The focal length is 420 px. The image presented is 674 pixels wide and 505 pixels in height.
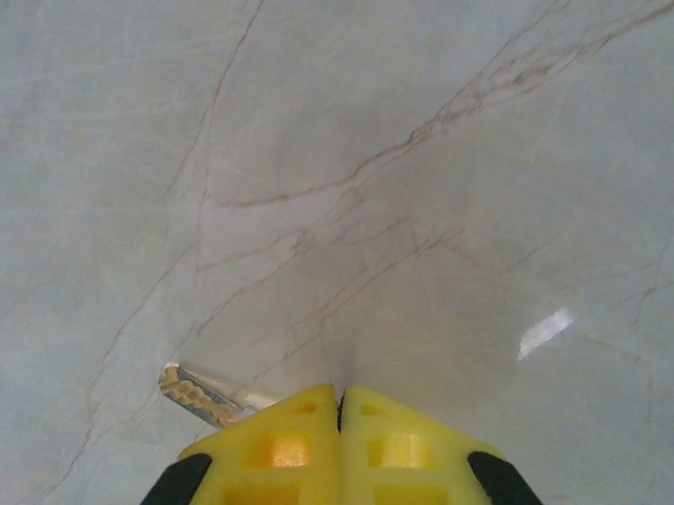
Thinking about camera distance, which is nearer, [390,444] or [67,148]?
[390,444]

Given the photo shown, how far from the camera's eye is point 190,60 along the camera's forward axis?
0.085m

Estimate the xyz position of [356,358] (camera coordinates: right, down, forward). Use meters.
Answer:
(0.006, 0.024, 0.096)

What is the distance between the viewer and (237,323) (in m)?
0.099

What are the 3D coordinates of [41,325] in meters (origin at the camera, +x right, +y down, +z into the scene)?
(-0.077, 0.019, 0.108)

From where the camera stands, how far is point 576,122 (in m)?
0.077

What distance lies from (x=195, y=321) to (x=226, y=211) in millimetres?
29

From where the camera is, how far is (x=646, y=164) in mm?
77

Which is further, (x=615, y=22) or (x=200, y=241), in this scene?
(x=200, y=241)

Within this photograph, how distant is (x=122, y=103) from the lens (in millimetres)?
89

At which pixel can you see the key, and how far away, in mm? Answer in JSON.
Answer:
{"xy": [200, 391], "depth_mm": 105}

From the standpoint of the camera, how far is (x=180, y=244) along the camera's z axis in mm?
96

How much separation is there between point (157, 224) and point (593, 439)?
110 mm

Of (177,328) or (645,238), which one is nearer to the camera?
(645,238)

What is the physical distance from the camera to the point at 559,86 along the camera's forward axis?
0.076 meters

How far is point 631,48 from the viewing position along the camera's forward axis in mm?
72

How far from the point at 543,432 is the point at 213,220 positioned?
8.9 centimetres

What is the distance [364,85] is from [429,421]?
0.211 ft
